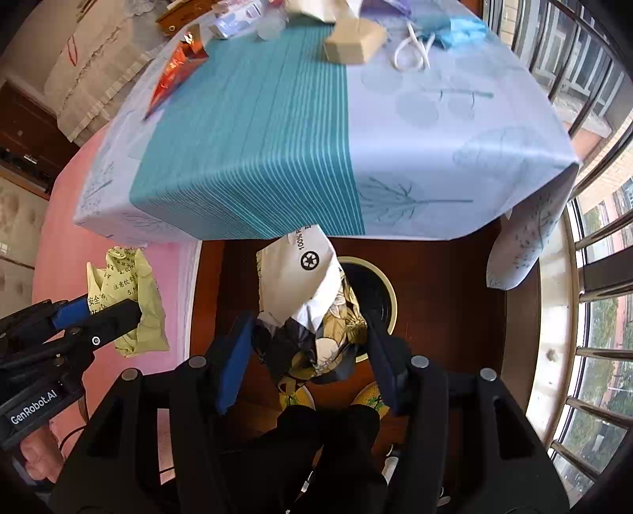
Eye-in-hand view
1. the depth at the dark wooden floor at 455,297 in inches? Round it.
26
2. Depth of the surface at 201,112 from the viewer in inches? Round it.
8
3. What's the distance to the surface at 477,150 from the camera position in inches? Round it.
5
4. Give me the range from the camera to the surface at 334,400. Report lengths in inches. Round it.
26
